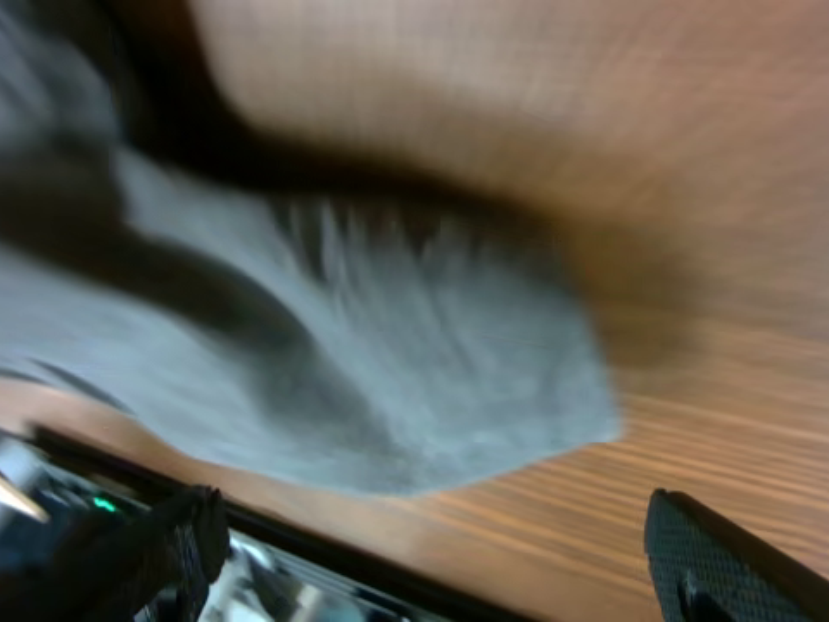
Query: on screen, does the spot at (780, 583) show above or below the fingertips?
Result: Below
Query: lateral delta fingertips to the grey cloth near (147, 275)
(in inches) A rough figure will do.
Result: Left by 4 in
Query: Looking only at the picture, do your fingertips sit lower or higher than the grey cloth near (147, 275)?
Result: Lower
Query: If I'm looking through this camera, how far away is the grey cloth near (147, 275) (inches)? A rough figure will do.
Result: 7 in
